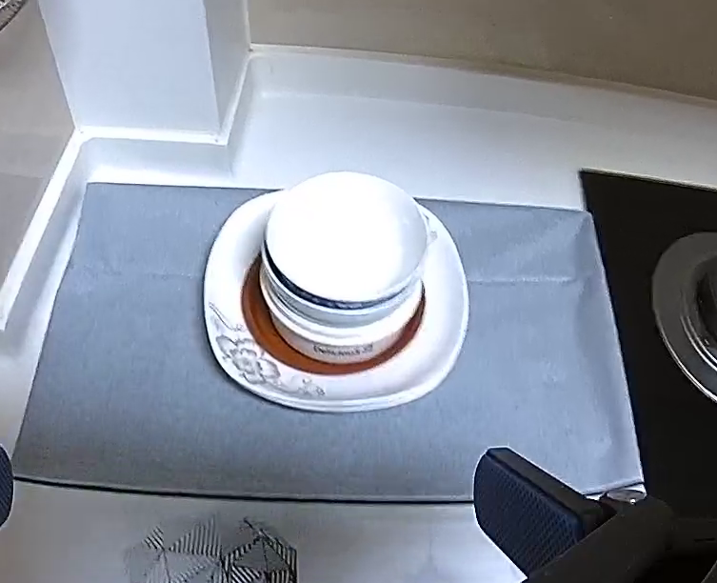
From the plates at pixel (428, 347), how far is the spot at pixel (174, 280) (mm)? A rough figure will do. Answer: 227mm
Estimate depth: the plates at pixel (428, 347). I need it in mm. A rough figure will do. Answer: 564mm
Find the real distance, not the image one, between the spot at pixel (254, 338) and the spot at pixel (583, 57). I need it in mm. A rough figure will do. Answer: 468mm
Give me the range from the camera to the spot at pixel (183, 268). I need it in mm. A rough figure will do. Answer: 617mm
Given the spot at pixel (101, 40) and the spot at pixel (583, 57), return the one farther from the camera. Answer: the spot at pixel (583, 57)
